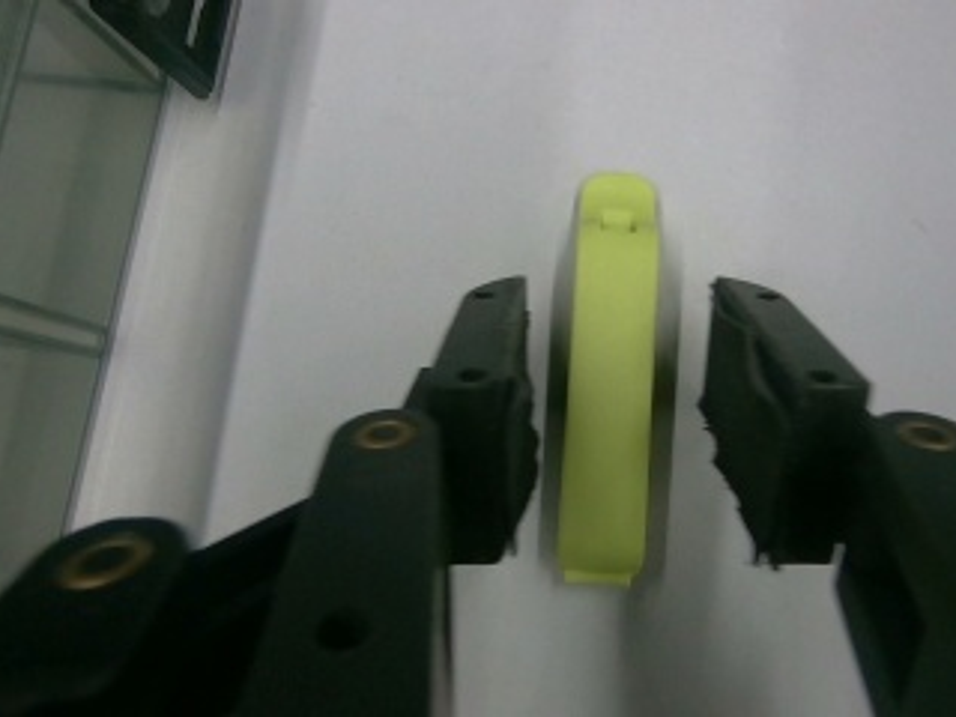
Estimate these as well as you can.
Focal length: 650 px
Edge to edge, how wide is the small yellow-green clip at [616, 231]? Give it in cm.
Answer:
1.2 cm
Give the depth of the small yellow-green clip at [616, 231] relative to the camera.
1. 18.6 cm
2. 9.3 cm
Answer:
2
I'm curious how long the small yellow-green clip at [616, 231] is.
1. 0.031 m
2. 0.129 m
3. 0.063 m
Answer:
3
